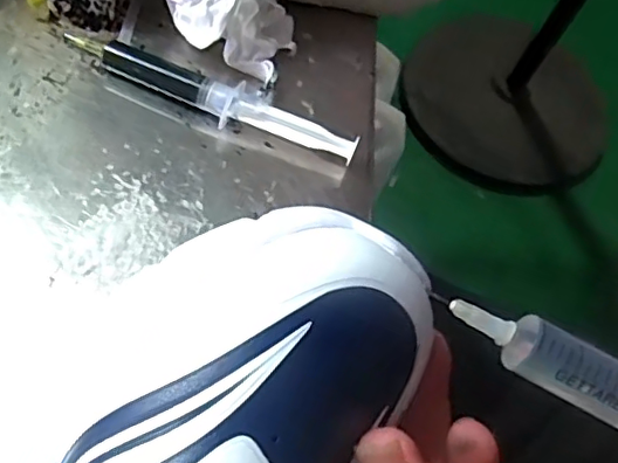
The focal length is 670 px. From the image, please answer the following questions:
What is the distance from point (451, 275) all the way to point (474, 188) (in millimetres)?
166

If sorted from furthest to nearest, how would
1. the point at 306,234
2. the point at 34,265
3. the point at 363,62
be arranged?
the point at 363,62 > the point at 34,265 > the point at 306,234

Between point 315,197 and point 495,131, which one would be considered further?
point 495,131

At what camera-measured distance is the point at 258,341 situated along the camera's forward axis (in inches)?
6.40

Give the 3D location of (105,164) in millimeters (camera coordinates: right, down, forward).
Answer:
(-105, -35, 333)

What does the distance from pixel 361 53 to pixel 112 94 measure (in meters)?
0.147

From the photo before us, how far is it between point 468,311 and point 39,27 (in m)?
0.298

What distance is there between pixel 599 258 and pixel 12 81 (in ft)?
3.569

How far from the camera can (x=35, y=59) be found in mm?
354

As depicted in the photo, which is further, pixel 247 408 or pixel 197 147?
pixel 197 147

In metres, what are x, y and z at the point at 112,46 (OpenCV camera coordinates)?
(-0.106, -0.101, 0.349)

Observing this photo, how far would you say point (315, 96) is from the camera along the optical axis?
1.242 ft

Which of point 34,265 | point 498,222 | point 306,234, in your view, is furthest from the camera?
point 498,222

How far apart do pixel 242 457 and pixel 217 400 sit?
0.014 m

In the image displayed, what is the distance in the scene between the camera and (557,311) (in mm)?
1180

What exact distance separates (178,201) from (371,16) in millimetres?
176

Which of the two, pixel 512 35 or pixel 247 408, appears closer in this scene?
pixel 247 408

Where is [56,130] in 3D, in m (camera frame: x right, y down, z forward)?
(-0.132, -0.053, 0.336)

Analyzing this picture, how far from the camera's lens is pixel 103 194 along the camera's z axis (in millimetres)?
324

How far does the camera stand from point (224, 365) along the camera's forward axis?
0.524ft

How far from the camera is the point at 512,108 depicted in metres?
1.258

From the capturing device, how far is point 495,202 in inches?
48.50

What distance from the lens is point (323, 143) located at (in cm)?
35.0
